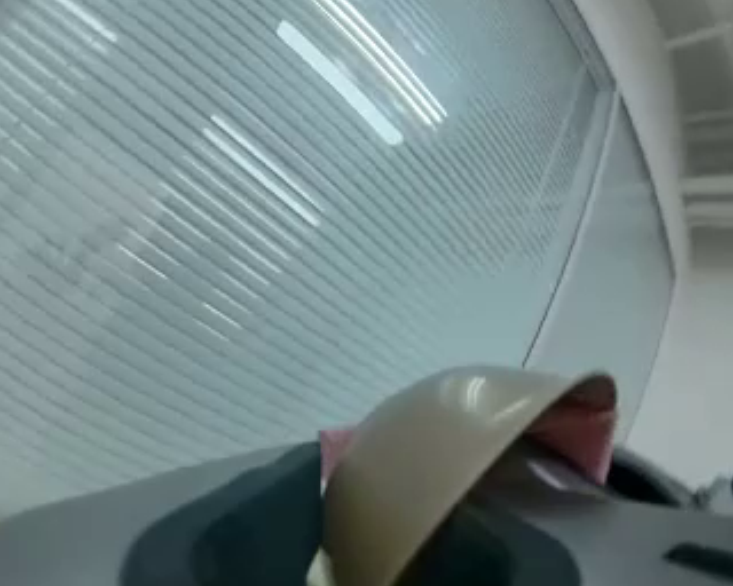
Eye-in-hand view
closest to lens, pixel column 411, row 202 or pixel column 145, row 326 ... pixel column 145, row 326
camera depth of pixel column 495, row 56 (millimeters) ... 607
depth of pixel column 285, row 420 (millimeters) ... 452
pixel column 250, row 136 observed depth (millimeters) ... 382
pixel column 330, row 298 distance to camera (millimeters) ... 469
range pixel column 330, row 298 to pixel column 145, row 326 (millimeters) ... 237
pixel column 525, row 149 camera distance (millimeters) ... 676
